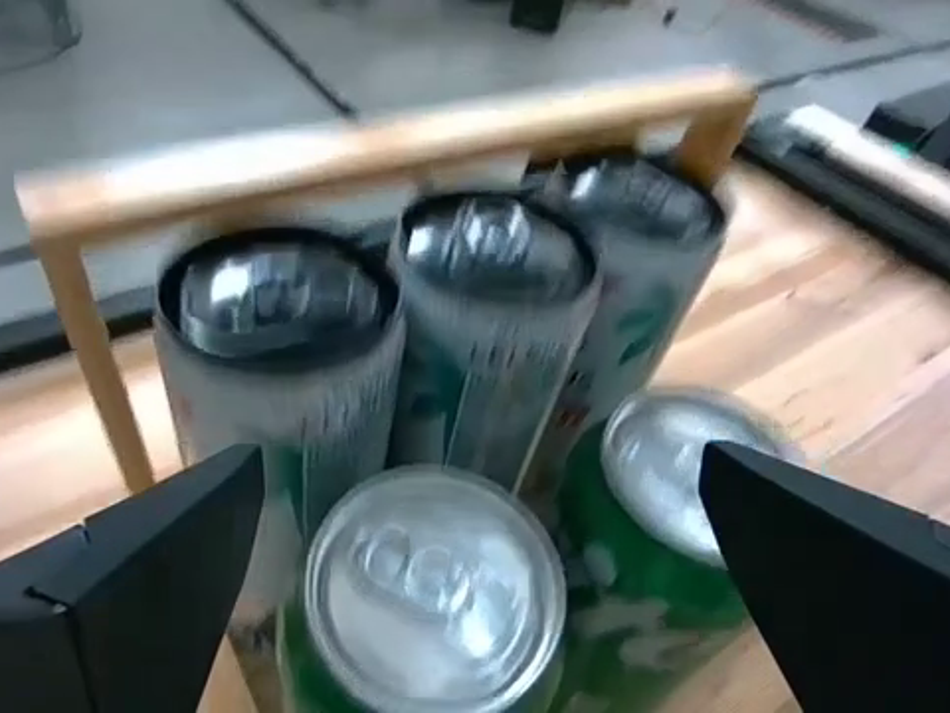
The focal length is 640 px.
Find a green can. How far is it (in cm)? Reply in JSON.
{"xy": [436, 593], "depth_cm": 13.0}
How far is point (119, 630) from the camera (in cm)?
6.6
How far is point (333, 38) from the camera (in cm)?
279.8
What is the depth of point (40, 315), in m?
0.329
